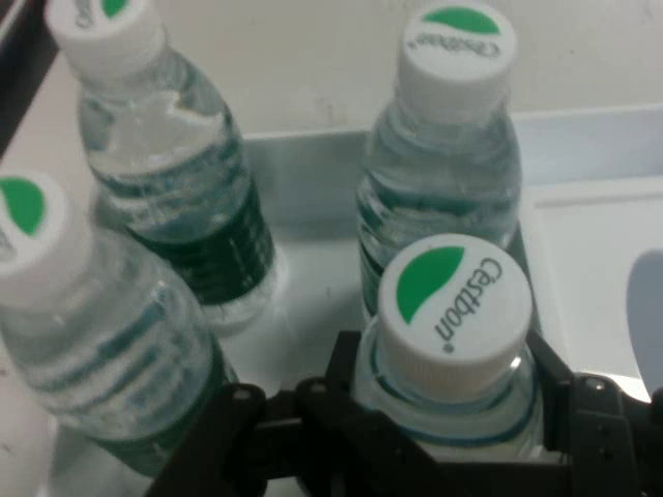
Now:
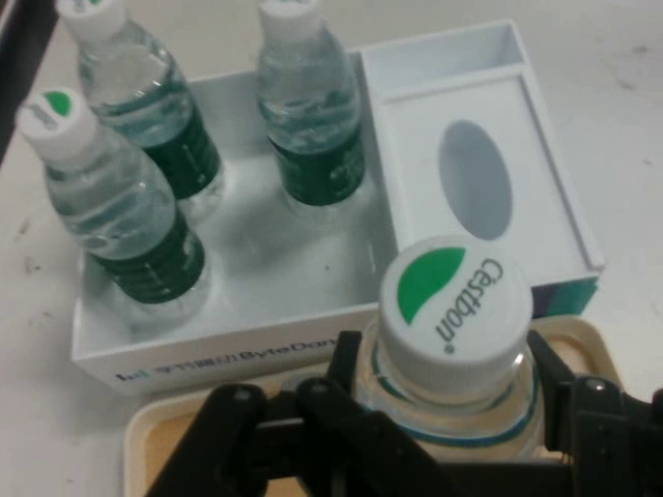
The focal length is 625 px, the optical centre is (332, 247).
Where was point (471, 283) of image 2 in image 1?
moved
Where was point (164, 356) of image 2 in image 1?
out of view
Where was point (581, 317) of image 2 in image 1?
out of view
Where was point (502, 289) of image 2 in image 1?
moved
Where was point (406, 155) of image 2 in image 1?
[575, 296]
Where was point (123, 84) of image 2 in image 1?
[150, 151]
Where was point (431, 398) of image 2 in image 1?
moved
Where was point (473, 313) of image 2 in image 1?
moved
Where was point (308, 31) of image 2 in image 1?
[483, 105]
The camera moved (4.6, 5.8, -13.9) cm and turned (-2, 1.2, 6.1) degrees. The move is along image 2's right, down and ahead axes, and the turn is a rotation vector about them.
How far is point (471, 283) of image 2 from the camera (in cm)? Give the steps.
Match in image 1: it moved, so can't triangulate
Depth ≈ 13.9 cm
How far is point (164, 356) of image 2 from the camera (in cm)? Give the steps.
Match in image 1: out of view, so can't triangulate
Depth ≈ 36.7 cm
